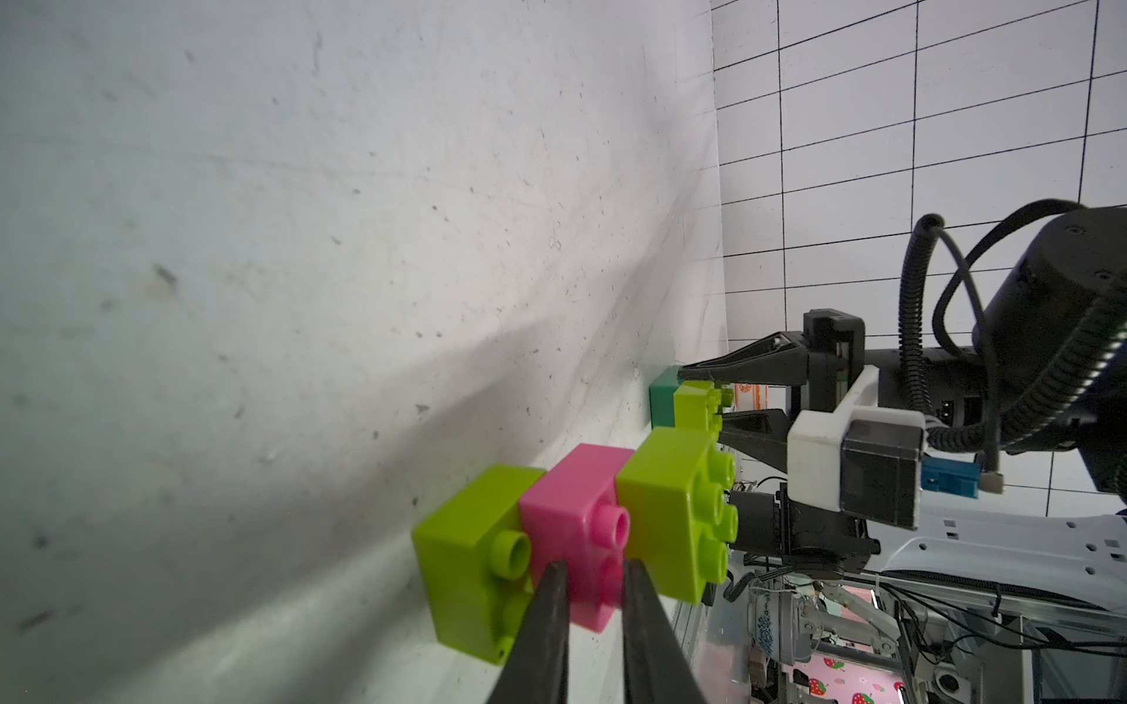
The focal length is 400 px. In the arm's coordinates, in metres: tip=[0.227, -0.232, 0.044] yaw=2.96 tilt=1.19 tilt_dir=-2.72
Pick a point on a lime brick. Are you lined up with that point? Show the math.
Lime brick: at (671, 511)
Where the gripper would land, going straight down: (576, 576)
Offset right in the picture ≈ 0.010 m
Offset up in the picture ≈ 0.014 m
Picture right, in the arm's axes = (cos(yaw), sin(yaw)) = (cos(2.96), sin(2.96)) = (-0.984, 0.181)
Picture up, in the arm's axes = (-sin(yaw), cos(yaw)) = (-0.181, -0.984)
Move = offset right × picture right + offset up × picture up = 0.010 × (-0.984, 0.181) + 0.014 × (-0.181, -0.984) = (-0.012, -0.012) m
New position = tip + move = (0.227, -0.232) + (-0.012, -0.012) = (0.215, -0.244) m
Length of the move = √((-0.012)² + (-0.012)²) = 0.017 m
Lined up (within 0.02 m)? 0.017 < 0.02, so yes
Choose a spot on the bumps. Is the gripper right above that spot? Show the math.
Bumps: at (719, 506)
Where the gripper would land, going straight down: (576, 576)
Offset right in the picture ≈ 0.022 m
Offset up in the picture ≈ 0.013 m
Picture right, in the arm's axes = (cos(yaw), sin(yaw)) = (cos(2.96), sin(2.96)) = (-0.984, 0.181)
Picture up, in the arm's axes = (-sin(yaw), cos(yaw)) = (-0.181, -0.984)
Move = offset right × picture right + offset up × picture up = 0.022 × (-0.984, 0.181) + 0.013 × (-0.181, -0.984) = (-0.024, -0.009) m
New position = tip + move = (0.227, -0.232) + (-0.024, -0.009) = (0.203, -0.241) m
Length of the move = √((-0.024)² + (-0.009)²) = 0.026 m
Lined up (within 0.02 m)? 0.026 ≥ 0.02, so no
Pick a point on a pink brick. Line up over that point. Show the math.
Pink brick: at (573, 518)
Where the gripper would land, going straight down: (576, 576)
Offset right in the picture ≈ -0.007 m
Offset up in the picture ≈ 0.015 m
Picture right, in the arm's axes = (cos(yaw), sin(yaw)) = (cos(2.96), sin(2.96)) = (-0.984, 0.181)
Picture up, in the arm's axes = (-sin(yaw), cos(yaw)) = (-0.181, -0.984)
Move = offset right × picture right + offset up × picture up = -0.007 × (-0.984, 0.181) + 0.015 × (-0.181, -0.984) = (0.004, -0.016) m
New position = tip + move = (0.227, -0.232) + (0.004, -0.016) = (0.231, -0.248) m
Length of the move = √(0.004² + (-0.016)²) = 0.016 m
Lined up already (within 0.02 m)? 0.016 < 0.02, so yes
